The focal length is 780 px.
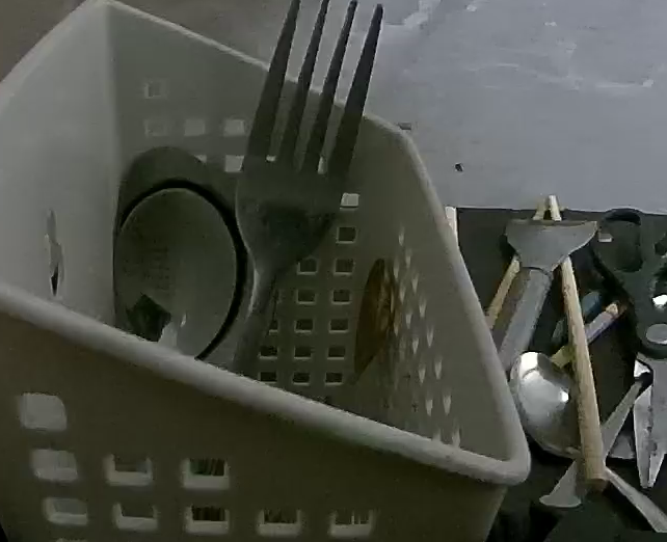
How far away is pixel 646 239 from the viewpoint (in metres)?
0.431

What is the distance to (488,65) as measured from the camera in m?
0.418

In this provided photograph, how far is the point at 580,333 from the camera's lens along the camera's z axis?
0.338 meters

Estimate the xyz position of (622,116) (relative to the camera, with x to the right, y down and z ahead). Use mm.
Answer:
(176, -92, 442)

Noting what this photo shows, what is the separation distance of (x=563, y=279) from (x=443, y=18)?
0.151m

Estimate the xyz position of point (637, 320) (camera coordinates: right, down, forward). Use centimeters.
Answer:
(14.6, 2.3, 35.3)

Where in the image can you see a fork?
(299, 189)

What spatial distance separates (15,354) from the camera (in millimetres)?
86

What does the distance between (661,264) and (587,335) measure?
0.281ft

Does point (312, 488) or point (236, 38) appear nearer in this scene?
point (312, 488)

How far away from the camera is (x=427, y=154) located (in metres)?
0.445

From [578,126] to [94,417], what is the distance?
0.407 metres

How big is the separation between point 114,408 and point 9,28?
35.9cm

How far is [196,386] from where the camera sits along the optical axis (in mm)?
88

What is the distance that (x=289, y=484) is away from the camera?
0.314 feet

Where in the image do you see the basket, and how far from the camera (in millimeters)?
[236, 396], 89 millimeters

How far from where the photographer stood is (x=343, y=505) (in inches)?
3.83
